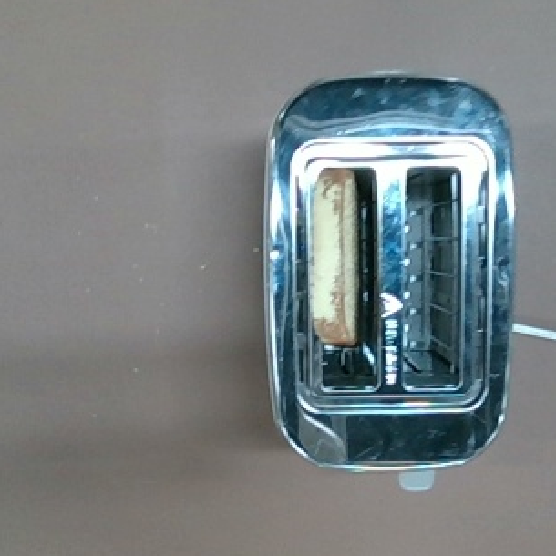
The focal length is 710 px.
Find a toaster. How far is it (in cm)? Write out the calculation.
Location: (387, 188)
Opposite edges: (389, 75), (389, 469)
Size in the image = 469 - 75 = 394 px
Real size ~ 24.4 cm
Distance from the camera = focal length * real size / size in the image = 710 * 24.4 / 394 = 44.0 cm
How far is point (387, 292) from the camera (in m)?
0.437
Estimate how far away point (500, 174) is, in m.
0.429
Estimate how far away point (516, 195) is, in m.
0.603
